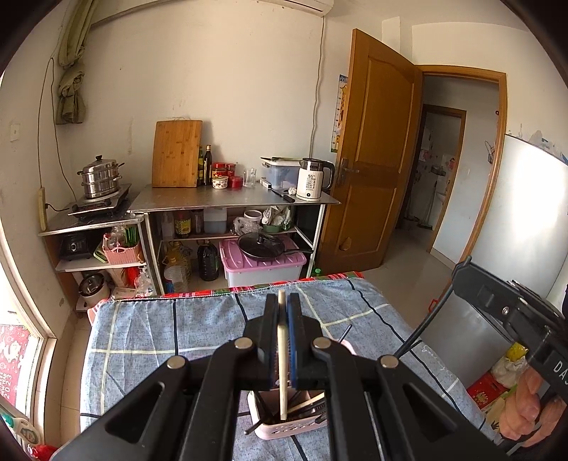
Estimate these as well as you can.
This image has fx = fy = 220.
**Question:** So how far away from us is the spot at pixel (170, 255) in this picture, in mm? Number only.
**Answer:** 1318

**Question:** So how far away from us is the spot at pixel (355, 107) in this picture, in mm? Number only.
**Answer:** 1120

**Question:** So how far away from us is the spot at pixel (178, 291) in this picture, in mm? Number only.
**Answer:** 1326

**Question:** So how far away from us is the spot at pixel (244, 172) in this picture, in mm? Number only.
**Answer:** 1435

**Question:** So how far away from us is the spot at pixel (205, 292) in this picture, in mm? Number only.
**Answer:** 527

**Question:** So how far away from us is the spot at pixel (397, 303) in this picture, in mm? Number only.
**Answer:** 1581

